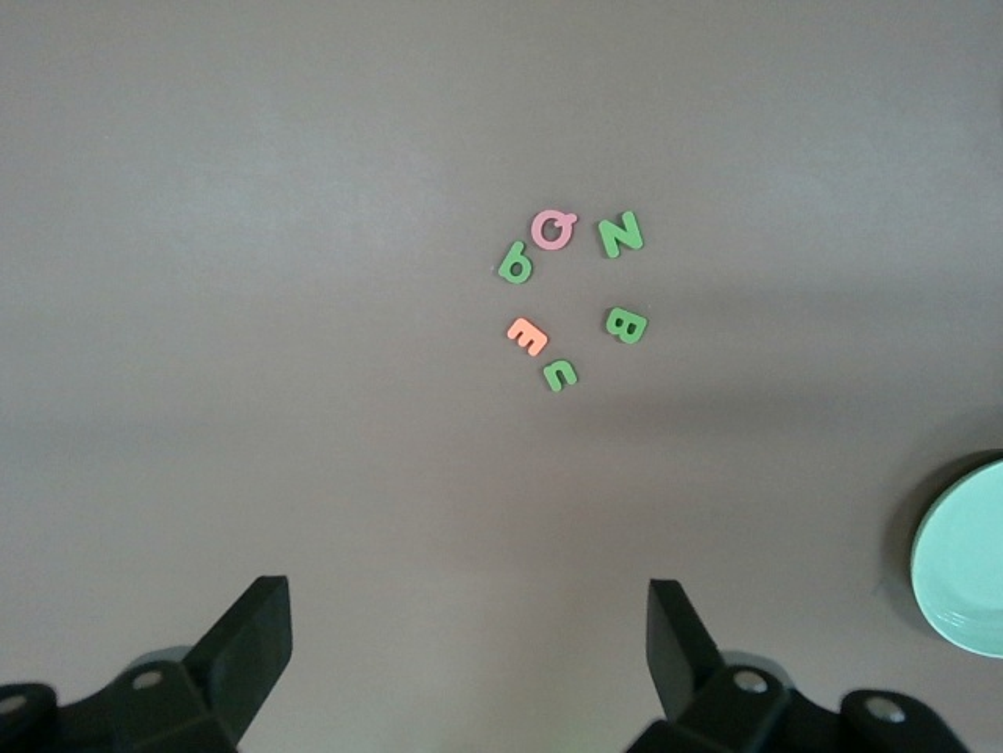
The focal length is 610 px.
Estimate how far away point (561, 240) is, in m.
0.50
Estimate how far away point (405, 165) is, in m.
0.50
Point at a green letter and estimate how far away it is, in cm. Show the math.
Pixel: (611, 234)
Endpoints: (602, 241), (638, 228)
Apparent size = √((638 − 602)² + (241 − 228)²) = 38 px
Physical size ≈ 3.2 cm
Depth = focal length × physical size ÷ apparent size = 610 × 3.2 ÷ 38 = 51.4 cm
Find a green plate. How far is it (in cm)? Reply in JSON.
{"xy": [959, 540], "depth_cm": 55.2}
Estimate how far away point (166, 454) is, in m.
0.56
